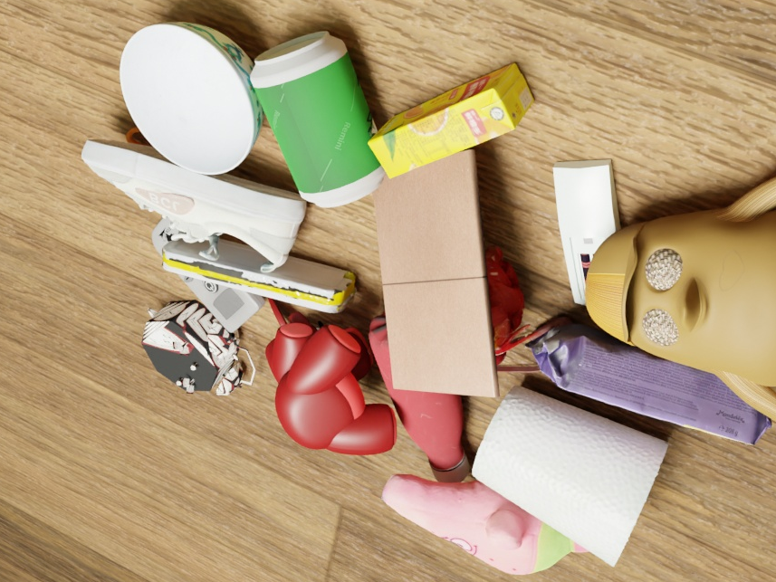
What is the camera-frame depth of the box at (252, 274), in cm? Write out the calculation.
Opposite edges: (163, 246), (351, 296)
True size across the view ≈ 20.8 cm
Apparent size = √((351 − 163)² + (296 − 246)²) = 195 px
Focal length ≈ 830 px
Depth = focal length × true size ÷ apparent size = 830 × 20.8 ÷ 195 = 88.5 cm
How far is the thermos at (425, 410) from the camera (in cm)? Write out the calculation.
Opposite edges: (379, 315), (467, 475)
True size across the view ≈ 19.8 cm
Apparent size = √((467 − 379)² + (475 − 315)²) = 183 px
Depth = focal length × true size ÷ apparent size = 830 × 19.8 ÷ 183 = 89.8 cm
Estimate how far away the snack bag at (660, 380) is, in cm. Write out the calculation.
Opposite edges: (528, 343), (771, 424)
True size across the view ≈ 22.5 cm
Apparent size = √((771 − 528)² + (424 − 343)²) = 256 px
Depth = focal length × true size ÷ apparent size = 830 × 22.5 ÷ 256 = 72.9 cm
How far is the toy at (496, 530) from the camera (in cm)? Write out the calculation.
Opposite edges: (392, 476), (554, 564)
True size across the view ≈ 20.2 cm
Apparent size = √((554 − 392)² + (564 − 476)²) = 184 px
Depth = focal length × true size ÷ apparent size = 830 × 20.2 ÷ 184 = 91.1 cm
